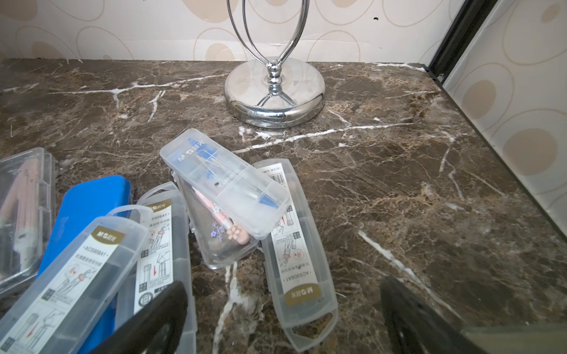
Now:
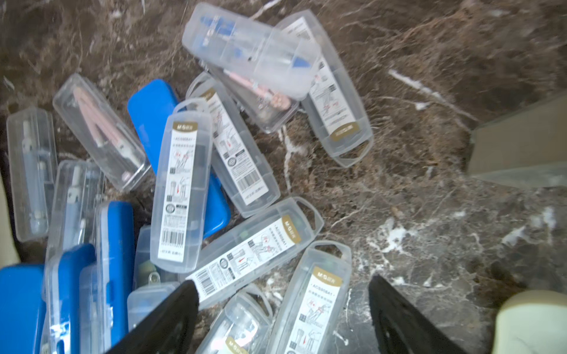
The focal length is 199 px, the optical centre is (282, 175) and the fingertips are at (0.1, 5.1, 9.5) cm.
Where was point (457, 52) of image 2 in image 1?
[424, 231]
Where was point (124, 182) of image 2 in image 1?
out of view
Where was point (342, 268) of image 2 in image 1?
out of view
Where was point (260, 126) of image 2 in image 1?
[206, 258]
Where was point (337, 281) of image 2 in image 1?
out of view
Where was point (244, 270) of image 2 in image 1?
out of view
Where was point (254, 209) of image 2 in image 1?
out of view
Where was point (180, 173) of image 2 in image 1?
[56, 302]
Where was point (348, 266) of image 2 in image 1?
out of view
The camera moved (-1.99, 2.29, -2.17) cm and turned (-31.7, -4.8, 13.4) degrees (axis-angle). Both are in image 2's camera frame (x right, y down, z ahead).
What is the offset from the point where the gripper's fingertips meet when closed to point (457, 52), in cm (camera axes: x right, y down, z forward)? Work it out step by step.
Match in image 1: (424, 231)
Lens distortion: small, but non-square pixels can throw off triangulation
Depth by eye ≈ 17.7 cm
Right of the camera ≈ 15.7 cm
Down from the camera ≈ -10.3 cm
Offset = (right, down, depth) - fingertips = (15.7, -10.3, 17.7) - (0.1, 5.1, 9.5) = (15.6, -15.4, 8.2) cm
If I closed now, would that point be between the fingertips? no
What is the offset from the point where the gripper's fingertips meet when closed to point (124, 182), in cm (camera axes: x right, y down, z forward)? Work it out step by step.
Match in image 1: out of view, so can't triangulate
Depth by eye ≈ 20.9 cm
Right of the camera = (x - centre x) × depth / focal length = (124 - 282) × 20.9 / 199 = -16.6 cm
Down from the camera = (y - centre y) × depth / focal length = (182 - 175) × 20.9 / 199 = 0.7 cm
Offset = (right, down, depth) - fingertips = (-16.6, 0.7, 20.9) - (0.1, 5.1, 9.5) = (-16.7, -4.4, 11.4) cm
If I closed now, would that point be between the fingertips? no
